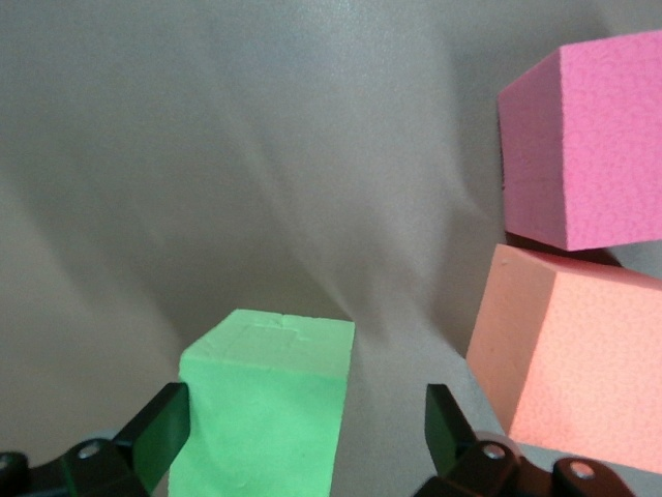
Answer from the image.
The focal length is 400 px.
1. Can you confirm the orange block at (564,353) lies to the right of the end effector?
Yep
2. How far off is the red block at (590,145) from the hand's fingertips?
Roughly 13.6 cm
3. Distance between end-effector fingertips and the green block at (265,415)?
Roughly 3.1 cm
